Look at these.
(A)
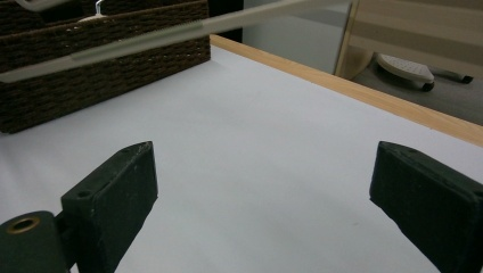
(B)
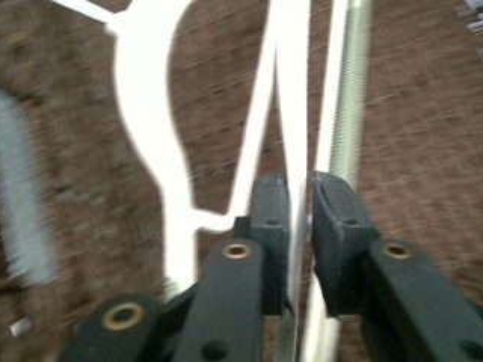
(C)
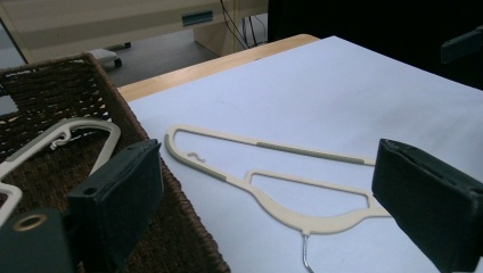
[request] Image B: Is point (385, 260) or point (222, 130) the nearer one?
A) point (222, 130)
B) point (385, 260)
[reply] B) point (385, 260)
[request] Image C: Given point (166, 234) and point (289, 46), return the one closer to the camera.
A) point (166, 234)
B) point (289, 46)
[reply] A) point (166, 234)
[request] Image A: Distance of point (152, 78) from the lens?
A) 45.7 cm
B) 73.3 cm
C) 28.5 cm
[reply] A) 45.7 cm
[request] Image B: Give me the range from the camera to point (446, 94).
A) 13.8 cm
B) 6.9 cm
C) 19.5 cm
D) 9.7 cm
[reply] C) 19.5 cm
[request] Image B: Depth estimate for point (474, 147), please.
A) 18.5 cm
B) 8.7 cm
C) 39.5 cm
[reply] A) 18.5 cm
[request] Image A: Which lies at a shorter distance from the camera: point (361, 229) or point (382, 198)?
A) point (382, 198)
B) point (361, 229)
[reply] A) point (382, 198)
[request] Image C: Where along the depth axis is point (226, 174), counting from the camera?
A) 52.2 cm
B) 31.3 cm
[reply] B) 31.3 cm
